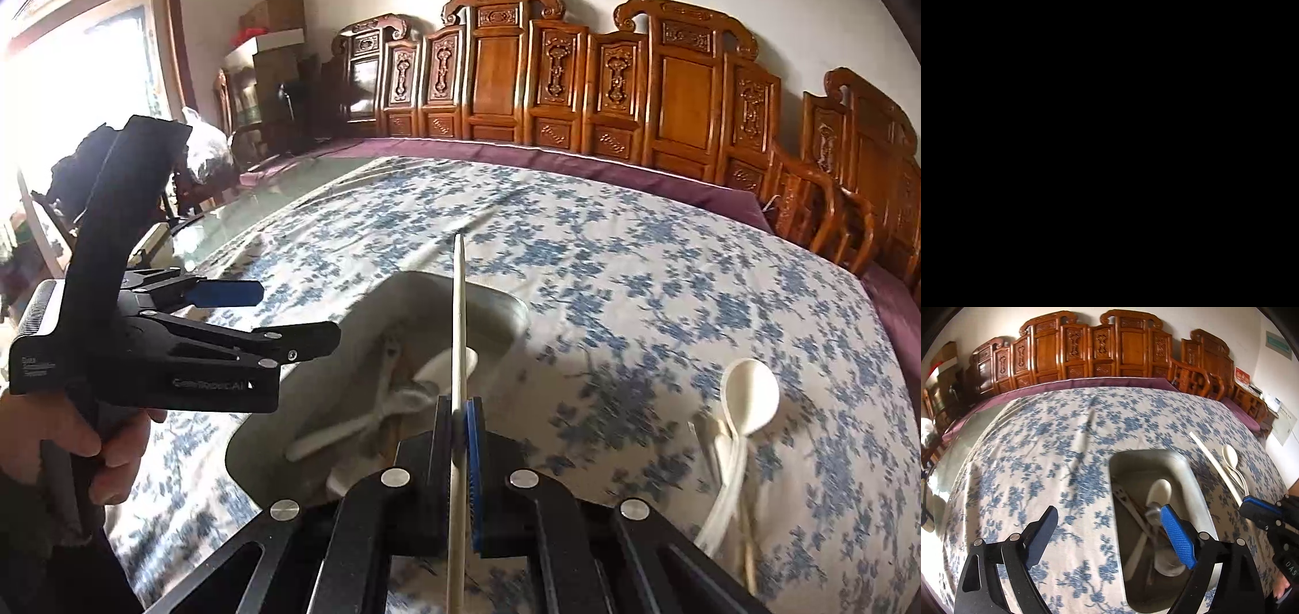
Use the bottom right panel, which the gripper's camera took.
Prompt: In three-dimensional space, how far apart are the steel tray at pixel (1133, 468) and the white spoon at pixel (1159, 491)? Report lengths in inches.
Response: roughly 2.3in

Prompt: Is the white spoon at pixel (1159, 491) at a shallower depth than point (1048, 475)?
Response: yes

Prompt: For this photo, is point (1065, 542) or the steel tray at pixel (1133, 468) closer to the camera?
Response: point (1065, 542)

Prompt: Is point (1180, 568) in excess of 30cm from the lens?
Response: no

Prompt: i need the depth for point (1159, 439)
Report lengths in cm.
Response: roughly 31.8cm

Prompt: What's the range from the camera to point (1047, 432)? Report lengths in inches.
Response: roughly 13.0in

